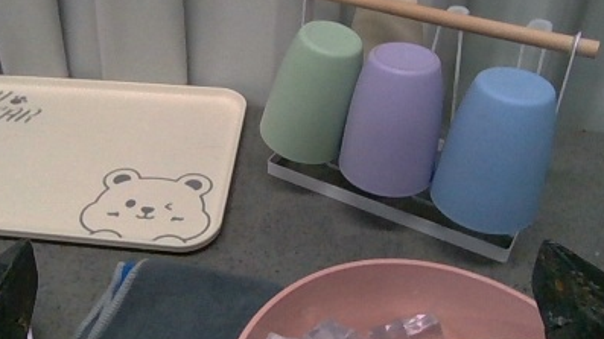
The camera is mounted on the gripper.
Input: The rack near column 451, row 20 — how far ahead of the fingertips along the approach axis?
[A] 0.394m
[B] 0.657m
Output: [A] 0.394m
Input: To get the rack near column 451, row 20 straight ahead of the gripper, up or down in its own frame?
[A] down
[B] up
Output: [A] down
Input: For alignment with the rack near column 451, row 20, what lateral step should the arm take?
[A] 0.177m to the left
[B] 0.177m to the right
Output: [B] 0.177m to the right
